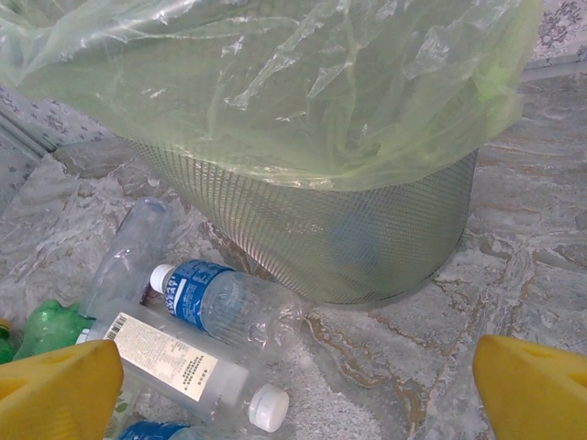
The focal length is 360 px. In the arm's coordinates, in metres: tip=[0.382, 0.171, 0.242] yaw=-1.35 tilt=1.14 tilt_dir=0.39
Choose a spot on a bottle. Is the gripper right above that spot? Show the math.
Bottle: at (241, 309)
Spot straight below the gripper: below the picture
Error right in the picture ≈ -0.107 m
Error up in the picture ≈ 0.096 m
Picture right, in the arm's axes = (cos(yaw), sin(yaw)) = (cos(-1.35), sin(-1.35)) = (0.219, -0.976)
Picture up, in the arm's axes = (-sin(yaw), cos(yaw)) = (0.976, 0.219)
Move = error right × picture right + error up × picture up = -0.107 × (0.219, -0.976) + 0.096 × (0.976, 0.219) = (0.070, 0.125) m
Goal = tip + move = (0.382, 0.171) + (0.070, 0.125) = (0.452, 0.296) m
Length of the move = √(0.070² + 0.125²) = 0.143 m
Lined up (within 0.02 m)? 0.143 ≥ 0.02, so no
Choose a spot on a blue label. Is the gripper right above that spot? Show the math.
Blue label: at (193, 277)
Spot straight below the gripper: below the picture
Error right in the picture ≈ -0.155 m
Error up in the picture ≈ 0.132 m
Picture right, in the arm's axes = (cos(yaw), sin(yaw)) = (cos(-1.35), sin(-1.35)) = (0.219, -0.976)
Picture up, in the arm's axes = (-sin(yaw), cos(yaw)) = (0.976, 0.219)
Move = error right × picture right + error up × picture up = -0.155 × (0.219, -0.976) + 0.132 × (0.976, 0.219) = (0.095, 0.180) m
Goal = tip + move = (0.382, 0.171) + (0.095, 0.180) = (0.477, 0.351) m
Length of the move = √(0.095² + 0.180²) = 0.204 m
Lined up (within 0.02 m)? 0.204 ≥ 0.02, so no
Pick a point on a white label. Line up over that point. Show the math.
White label: at (171, 361)
Spot straight below the gripper: below the picture
Error right in the picture ≈ -0.168 m
Error up in the picture ≈ 0.060 m
Picture right, in the arm's axes = (cos(yaw), sin(yaw)) = (cos(-1.35), sin(-1.35)) = (0.219, -0.976)
Picture up, in the arm's axes = (-sin(yaw), cos(yaw)) = (0.976, 0.219)
Move = error right × picture right + error up × picture up = -0.168 × (0.219, -0.976) + 0.060 × (0.976, 0.219) = (0.022, 0.177) m
Goal = tip + move = (0.382, 0.171) + (0.022, 0.177) = (0.404, 0.348) m
Length of the move = √(0.022² + 0.177²) = 0.178 m
Lined up before moving (within 0.02 m)? 0.178 ≥ 0.02, so no
